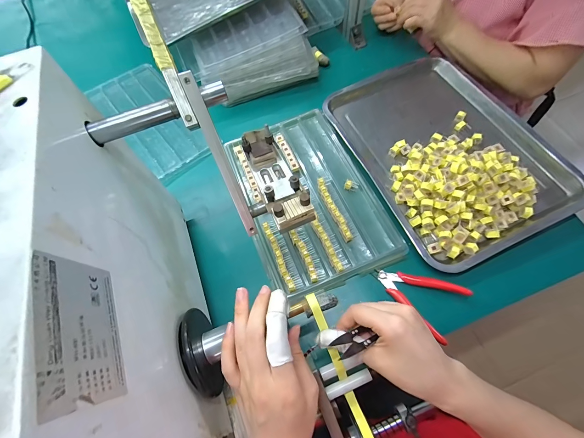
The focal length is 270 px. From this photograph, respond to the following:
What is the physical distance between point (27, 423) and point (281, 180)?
235mm

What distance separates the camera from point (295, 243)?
42.6 centimetres

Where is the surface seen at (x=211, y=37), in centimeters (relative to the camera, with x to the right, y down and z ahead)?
(-15.7, -35.6, 53.5)

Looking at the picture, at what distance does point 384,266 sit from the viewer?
416mm

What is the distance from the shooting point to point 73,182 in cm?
19.3

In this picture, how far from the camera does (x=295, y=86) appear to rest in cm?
57.9

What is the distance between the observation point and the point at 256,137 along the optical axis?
32.6 centimetres

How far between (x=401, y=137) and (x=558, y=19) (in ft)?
0.87

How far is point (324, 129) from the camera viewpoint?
1.697 feet

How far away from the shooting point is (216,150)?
27.4 centimetres

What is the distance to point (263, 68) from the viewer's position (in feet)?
1.71

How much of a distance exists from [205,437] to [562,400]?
73.00 inches

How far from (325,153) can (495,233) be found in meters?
0.29

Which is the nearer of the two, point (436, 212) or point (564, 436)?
point (564, 436)

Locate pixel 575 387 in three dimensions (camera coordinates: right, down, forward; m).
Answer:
(1.303, 0.774, 1.251)

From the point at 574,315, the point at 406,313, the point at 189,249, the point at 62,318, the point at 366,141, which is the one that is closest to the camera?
the point at 62,318

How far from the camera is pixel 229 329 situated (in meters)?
0.25

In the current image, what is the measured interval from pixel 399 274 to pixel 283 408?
0.25 meters

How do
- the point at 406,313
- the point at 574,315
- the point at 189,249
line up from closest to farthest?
the point at 406,313 < the point at 189,249 < the point at 574,315

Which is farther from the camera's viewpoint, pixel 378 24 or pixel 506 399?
pixel 378 24

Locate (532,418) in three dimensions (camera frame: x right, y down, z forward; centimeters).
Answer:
(23.7, 19.7, 26.8)

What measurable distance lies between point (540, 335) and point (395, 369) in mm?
1591
